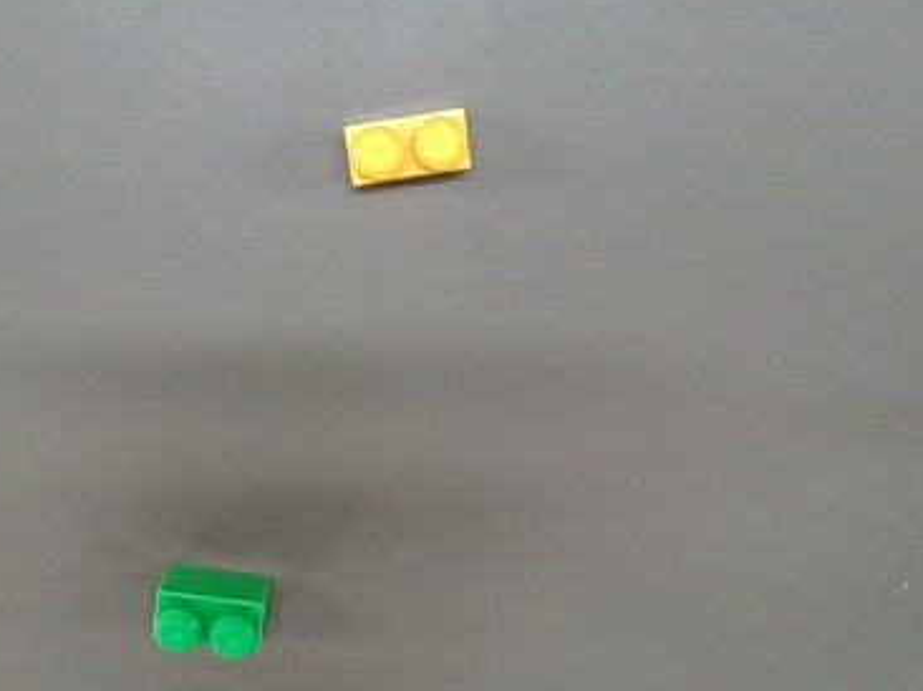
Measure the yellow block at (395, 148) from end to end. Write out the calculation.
Real size: about 6.1 cm
Opposite edges: (350, 156), (467, 138)
Size in the image = sqrt((467 - 350)^2 + (156 - 138)^2) = 118 px
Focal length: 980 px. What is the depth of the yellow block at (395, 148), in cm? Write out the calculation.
Depth = focal length * real size / size in the image = 980 * 6.1 / 118 = 50.7 cm
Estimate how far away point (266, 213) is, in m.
0.53
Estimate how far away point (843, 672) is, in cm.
58.9
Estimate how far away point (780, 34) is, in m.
0.51
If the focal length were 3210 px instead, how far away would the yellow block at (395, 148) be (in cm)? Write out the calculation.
Depth = focal length * real size / size in the image = 3210 * 6.1 / 118 = 165.9 cm
